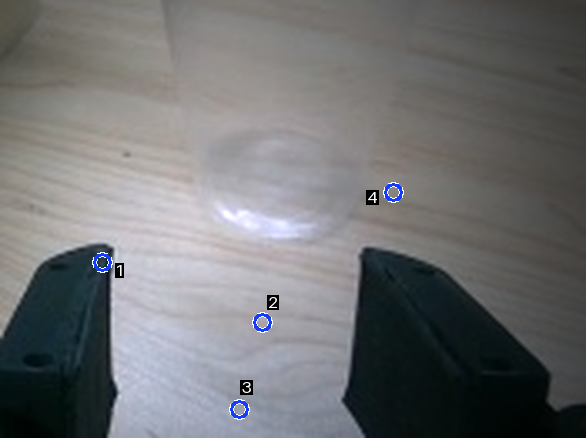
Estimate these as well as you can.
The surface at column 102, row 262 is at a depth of 9.8 cm.
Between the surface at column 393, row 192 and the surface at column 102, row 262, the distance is 13.7 cm.
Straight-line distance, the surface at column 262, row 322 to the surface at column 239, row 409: 2.5 cm.
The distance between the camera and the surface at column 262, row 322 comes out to 19.1 cm.
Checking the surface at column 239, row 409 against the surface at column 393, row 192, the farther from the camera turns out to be the surface at column 393, row 192.
